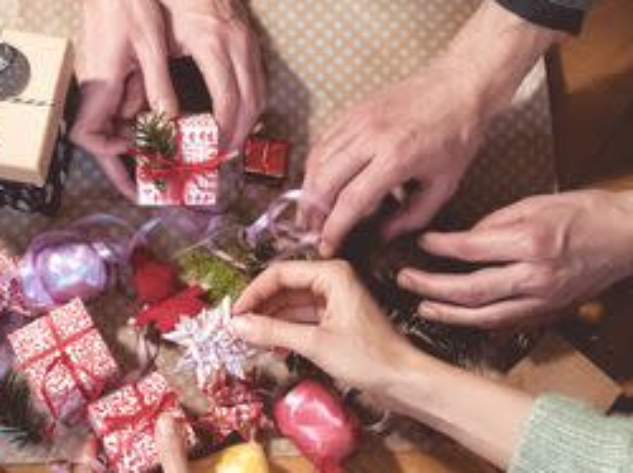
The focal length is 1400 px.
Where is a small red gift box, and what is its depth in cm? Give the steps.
Location: (64, 360)
Edges: (46, 314), (82, 411)
Apparent size = sqrt((82 - 46)^2 + (411 - 314)^2) = 103 px
Physical size ≈ 8.6 cm
Depth = focal length * physical size / apparent size = 1400 * 8.6 / 103 = 116.9 cm
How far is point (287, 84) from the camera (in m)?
1.296
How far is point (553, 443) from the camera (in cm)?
95.3
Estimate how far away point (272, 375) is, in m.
1.219
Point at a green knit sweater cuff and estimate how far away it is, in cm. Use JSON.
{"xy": [570, 464], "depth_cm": 94.2}
